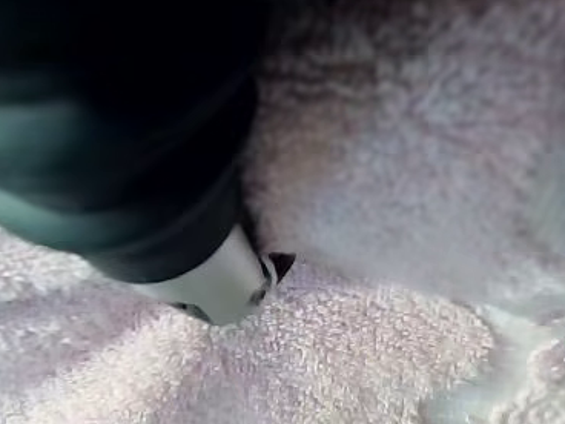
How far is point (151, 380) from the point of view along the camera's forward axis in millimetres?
122

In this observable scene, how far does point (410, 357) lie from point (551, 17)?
0.090m

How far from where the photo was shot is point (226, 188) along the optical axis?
0.076 meters

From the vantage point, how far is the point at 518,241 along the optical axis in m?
0.109

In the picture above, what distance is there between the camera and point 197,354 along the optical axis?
0.397ft

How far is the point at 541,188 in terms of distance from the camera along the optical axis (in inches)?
4.02

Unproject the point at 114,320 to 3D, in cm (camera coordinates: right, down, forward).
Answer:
(-4.2, 2.7, 11.7)

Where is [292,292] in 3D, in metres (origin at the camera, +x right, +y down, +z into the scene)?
(0.003, 0.021, 0.120)

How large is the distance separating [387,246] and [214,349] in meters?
0.053

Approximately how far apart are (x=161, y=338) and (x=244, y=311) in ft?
0.099

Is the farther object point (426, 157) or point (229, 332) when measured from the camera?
point (229, 332)

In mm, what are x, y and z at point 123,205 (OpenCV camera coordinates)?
(-21, -1, 64)

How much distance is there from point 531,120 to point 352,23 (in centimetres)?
4.3

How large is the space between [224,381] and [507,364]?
3.25 inches

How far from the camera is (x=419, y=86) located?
9.2 centimetres

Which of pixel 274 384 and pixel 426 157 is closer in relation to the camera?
pixel 426 157

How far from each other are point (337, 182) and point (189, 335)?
0.183 ft

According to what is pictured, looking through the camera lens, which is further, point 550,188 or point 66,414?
point 66,414

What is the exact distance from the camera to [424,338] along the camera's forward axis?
0.413 feet

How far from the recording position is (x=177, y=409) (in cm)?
12.6

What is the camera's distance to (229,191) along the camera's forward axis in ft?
0.260
